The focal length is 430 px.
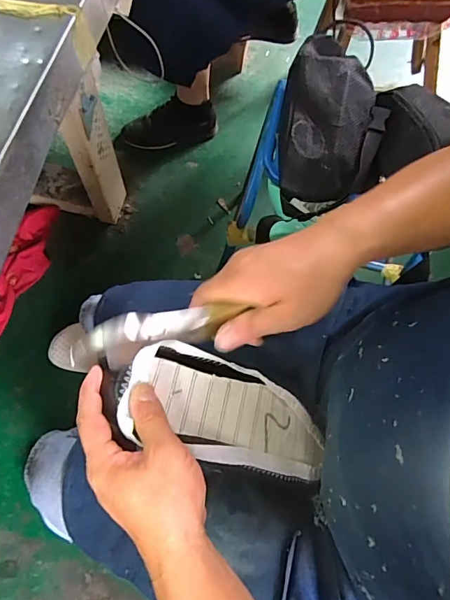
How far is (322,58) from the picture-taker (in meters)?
0.63

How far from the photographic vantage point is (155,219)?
3.758 ft

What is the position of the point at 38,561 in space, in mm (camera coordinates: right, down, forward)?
(-372, 519, 885)

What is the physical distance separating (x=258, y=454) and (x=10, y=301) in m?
0.87

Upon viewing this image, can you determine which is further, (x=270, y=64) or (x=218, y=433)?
(x=270, y=64)

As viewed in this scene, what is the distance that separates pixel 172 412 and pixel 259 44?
136.9 centimetres

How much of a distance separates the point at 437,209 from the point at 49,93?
0.38 m

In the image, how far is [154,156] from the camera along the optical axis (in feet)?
4.02

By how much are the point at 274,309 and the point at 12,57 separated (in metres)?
0.36

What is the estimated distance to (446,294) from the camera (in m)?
0.38

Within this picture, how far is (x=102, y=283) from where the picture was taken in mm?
1131

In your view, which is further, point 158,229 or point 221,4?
point 158,229

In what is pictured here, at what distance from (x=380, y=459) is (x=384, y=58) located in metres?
1.35

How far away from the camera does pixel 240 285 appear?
312mm

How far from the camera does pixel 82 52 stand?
1.511 feet

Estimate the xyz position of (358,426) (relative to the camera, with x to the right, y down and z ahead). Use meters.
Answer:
(0.106, 0.099, 0.347)

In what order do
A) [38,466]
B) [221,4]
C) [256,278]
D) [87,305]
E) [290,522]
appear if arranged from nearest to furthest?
1. [256,278]
2. [290,522]
3. [38,466]
4. [87,305]
5. [221,4]

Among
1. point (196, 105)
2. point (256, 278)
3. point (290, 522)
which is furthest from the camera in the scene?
point (196, 105)

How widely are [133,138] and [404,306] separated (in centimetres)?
101.5

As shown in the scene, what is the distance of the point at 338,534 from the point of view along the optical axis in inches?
14.72

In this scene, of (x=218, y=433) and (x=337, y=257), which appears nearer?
(x=337, y=257)

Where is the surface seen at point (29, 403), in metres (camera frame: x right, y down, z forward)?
(-0.440, 0.231, 0.986)

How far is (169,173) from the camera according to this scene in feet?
3.94
